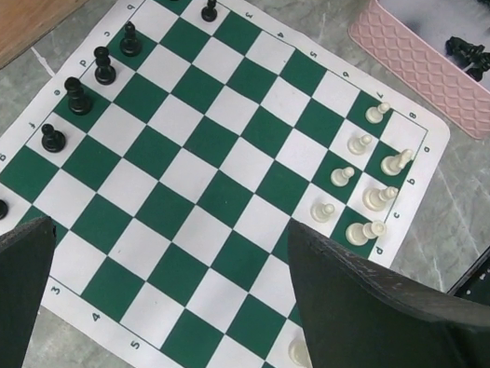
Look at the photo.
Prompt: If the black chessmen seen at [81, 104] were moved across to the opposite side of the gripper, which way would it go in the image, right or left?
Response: right

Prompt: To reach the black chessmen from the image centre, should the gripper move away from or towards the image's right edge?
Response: away from

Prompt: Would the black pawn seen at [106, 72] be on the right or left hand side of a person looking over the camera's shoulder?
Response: left

